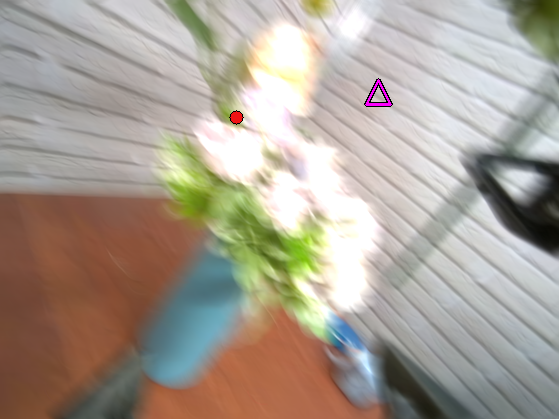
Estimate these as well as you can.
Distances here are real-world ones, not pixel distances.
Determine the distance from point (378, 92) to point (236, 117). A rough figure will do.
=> 61 cm.
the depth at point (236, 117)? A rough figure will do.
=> 20 cm.
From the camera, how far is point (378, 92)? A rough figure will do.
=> 68 cm.
